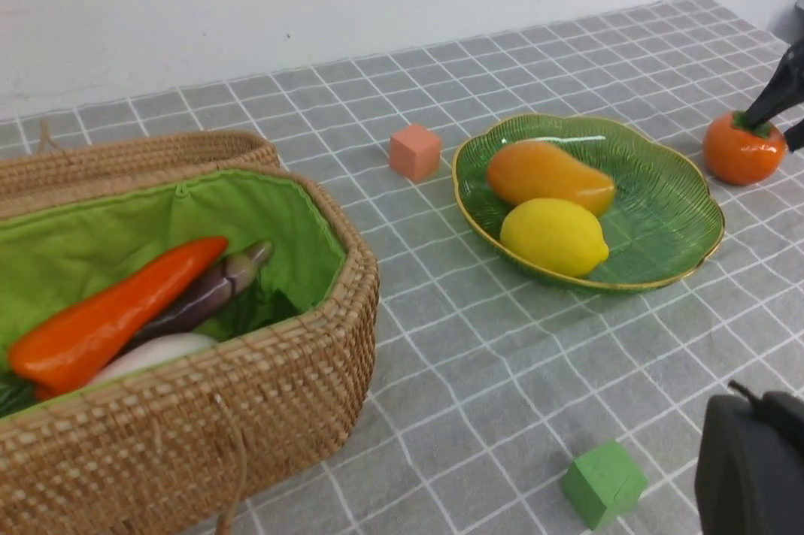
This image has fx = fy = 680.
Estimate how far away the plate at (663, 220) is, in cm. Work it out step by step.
Real size ≈ 24.1 cm
Edges: (455, 197), (721, 210)
Apparent size = sqrt((721 - 455)^2 + (210 - 197)^2) = 266 px
Distance from the camera = focal length * real size / apparent size = 680 * 24.1 / 266 = 61.6 cm
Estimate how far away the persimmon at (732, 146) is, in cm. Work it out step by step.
Real size ≈ 8.0 cm
Edges: (704, 135), (778, 165)
Apparent size = sqrt((778 - 704)^2 + (165 - 135)^2) = 80 px
Distance from the camera = focal length * real size / apparent size = 680 * 8.0 / 80 = 68.0 cm
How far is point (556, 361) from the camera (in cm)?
52.0
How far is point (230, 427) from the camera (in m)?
0.343
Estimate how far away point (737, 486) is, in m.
0.092
